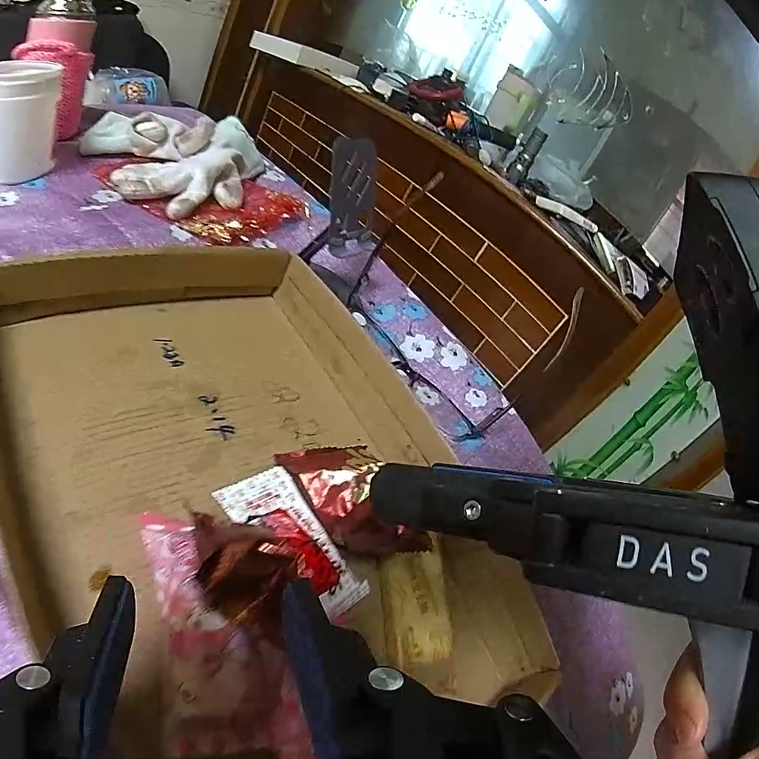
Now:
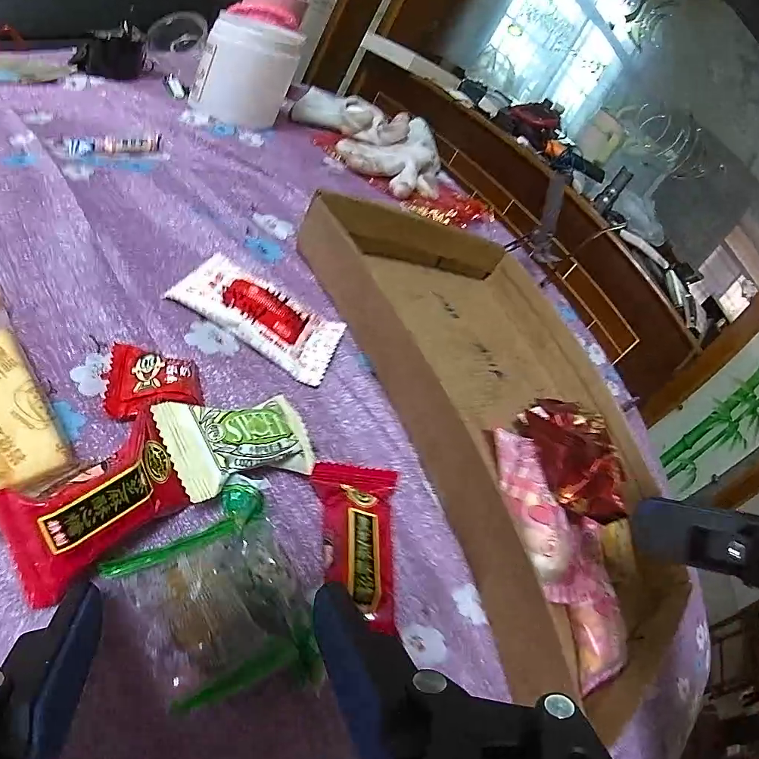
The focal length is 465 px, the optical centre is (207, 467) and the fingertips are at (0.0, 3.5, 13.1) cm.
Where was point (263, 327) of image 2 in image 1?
out of view
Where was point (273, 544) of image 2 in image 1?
out of view
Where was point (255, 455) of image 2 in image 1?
out of view
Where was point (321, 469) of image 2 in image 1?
out of view
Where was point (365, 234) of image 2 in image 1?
[54, 297]
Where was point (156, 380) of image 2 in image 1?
out of view
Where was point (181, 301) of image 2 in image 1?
out of view
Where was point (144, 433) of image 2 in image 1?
out of view
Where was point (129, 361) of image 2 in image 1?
out of view
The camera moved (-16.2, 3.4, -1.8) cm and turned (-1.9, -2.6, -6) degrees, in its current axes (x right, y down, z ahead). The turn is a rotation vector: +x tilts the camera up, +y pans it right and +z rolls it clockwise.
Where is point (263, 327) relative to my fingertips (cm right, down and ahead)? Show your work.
In image 1: out of view, so can't triangulate
Estimated depth ~ 19.2 cm
Right of the camera ~ 2.4 cm
Down from the camera ~ -6.0 cm
From the fingertips = (right, down, depth) - fingertips = (2.4, -6.0, 19.2) - (0.0, 3.5, 13.1) = (2.4, -9.5, 6.1) cm
Between the fingers? no
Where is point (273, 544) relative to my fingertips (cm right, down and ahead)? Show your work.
In image 1: out of view, so can't triangulate
Estimated depth ~ 13.9 cm
Right of the camera = (x - centre x) * depth / focal length = (273 - 207) * 13.9 / 465 = 2.0 cm
Down from the camera = (y - centre y) * depth / focal length = (544 - 467) * 13.9 / 465 = 2.3 cm
From the fingertips = (right, down, depth) - fingertips = (2.0, 2.3, 13.9) - (0.0, 3.5, 13.1) = (2.0, -1.2, 0.8) cm
Between the fingers? maybe
